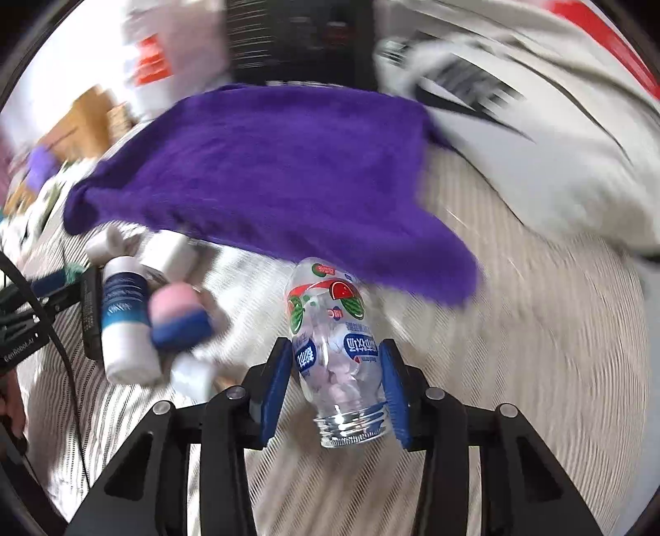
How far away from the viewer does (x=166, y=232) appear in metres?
0.134

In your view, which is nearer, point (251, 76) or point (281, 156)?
point (281, 156)

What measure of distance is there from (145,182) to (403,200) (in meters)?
0.254

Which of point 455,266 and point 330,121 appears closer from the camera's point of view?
point 455,266

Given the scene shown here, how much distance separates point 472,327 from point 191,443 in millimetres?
149

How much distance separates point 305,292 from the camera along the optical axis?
0.115 metres

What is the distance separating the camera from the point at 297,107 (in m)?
0.239

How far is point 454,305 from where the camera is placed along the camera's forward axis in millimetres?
135

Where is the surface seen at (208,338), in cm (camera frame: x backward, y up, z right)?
(-12.8, -3.3, -7.1)

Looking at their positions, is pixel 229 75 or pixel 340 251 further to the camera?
pixel 229 75

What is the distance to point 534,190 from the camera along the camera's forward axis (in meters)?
0.147

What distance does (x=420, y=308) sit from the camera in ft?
0.451

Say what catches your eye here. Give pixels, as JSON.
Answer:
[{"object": "clear plastic bottle", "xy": [336, 351]}]

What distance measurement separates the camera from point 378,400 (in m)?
0.096

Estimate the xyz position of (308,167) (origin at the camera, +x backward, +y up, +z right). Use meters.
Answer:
(-0.192, 0.092, -0.022)

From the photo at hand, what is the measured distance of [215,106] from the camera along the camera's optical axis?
0.813 feet

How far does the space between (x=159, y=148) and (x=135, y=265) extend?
212 mm

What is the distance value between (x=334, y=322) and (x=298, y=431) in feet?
0.188
